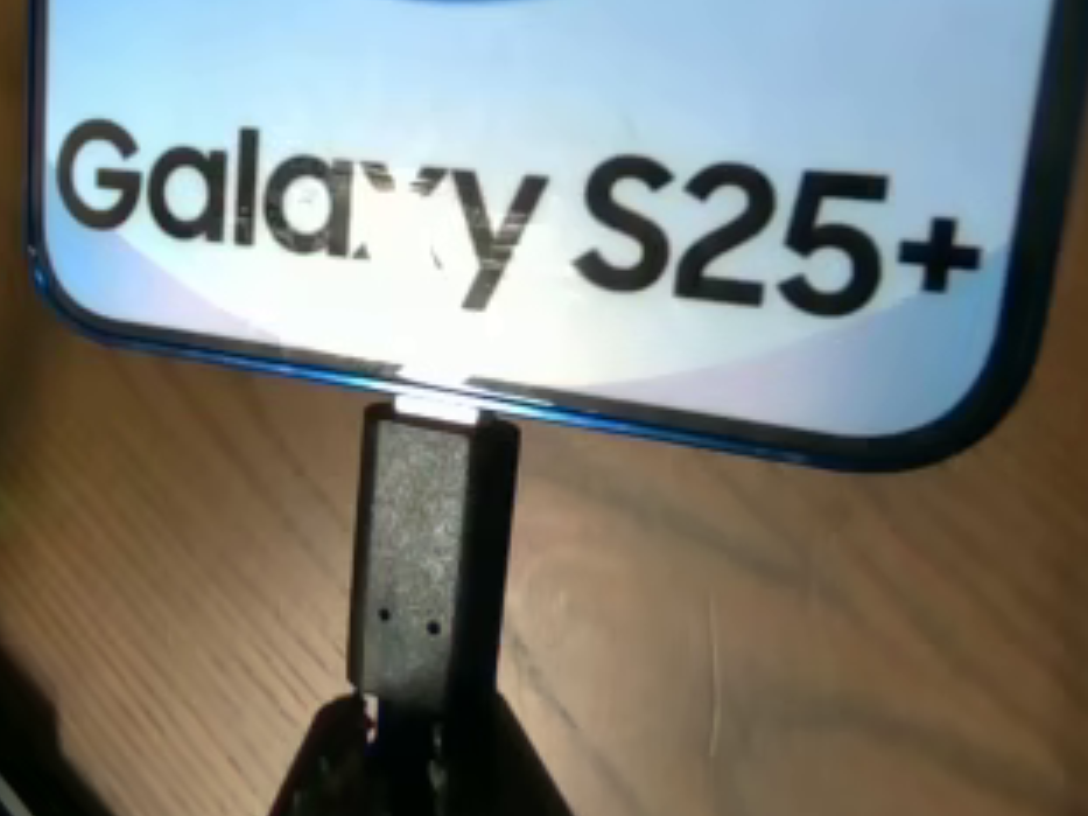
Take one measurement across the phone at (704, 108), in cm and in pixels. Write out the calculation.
Real size: about 7.9 cm
Edges: (33, 108), (1079, 108)
Apparent size = 1079 - 33 = 1046 px
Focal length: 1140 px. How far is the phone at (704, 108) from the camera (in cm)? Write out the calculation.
Distance = focal length * real size / apparent size = 1140 * 7.9 / 1046 = 8.6 cm
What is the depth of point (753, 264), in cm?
7.7
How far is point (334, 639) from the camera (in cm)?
32.7
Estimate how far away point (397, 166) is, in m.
0.086
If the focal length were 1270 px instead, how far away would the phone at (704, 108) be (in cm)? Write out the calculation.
Distance = focal length * real size / apparent size = 1270 * 7.9 / 1046 = 9.6 cm
